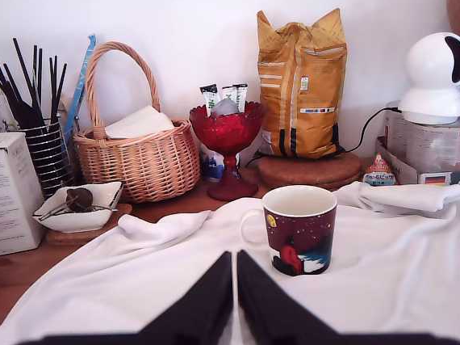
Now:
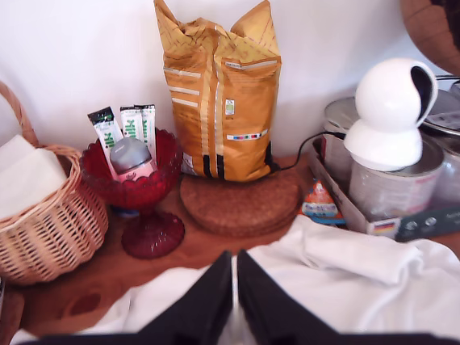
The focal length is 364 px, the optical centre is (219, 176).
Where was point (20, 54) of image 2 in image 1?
[162, 51]
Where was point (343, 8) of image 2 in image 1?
[404, 28]
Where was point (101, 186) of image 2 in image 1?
[202, 124]
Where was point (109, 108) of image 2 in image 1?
[215, 85]
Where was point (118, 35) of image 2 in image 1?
[228, 41]
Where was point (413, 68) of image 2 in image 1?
[448, 37]
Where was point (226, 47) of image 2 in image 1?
[305, 37]
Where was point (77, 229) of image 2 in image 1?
[178, 161]
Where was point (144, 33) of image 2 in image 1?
[246, 40]
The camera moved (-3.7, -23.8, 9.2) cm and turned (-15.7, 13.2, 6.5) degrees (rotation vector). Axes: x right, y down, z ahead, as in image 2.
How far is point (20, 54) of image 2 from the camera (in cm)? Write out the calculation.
Same point in image 1: (162, 51)
Lens distortion: small
Without the rotation = (162, 51) rotated by (15.7, -13.2, -6.5) degrees = (30, -77)
Parallax in y = -77 - 54 = -131 px
Pixels from centre = -77 - 176 = -253 px
Depth = (focal length * move down - pixels from centre * move ahead) / parallax = (364 * (-23.8) - (-253) * 9.2) / (-131) = (-8663.2 - (-2327.6)) / (-131) = -6335.6 / (-131) = 48.4 cm
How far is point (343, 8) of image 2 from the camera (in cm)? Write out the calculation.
Same point in image 1: (404, 28)
Lens distortion: small
Without the rotation = (404, 28) rotated by (15.7, -13.2, -6.5) degrees = (305, -104)
Parallax in y = -104 - 8 = -112 px
Pixels from centre = -104 - 176 = -280 px
Depth = (focal length * move down - pixels from centre * move ahead) / parallax = (364 * (-23.8) - (-280) * 9.2) / (-112) = (-8663.2 - (-2576)) / (-112) = -6087.2 / (-112) = 54.4 cm
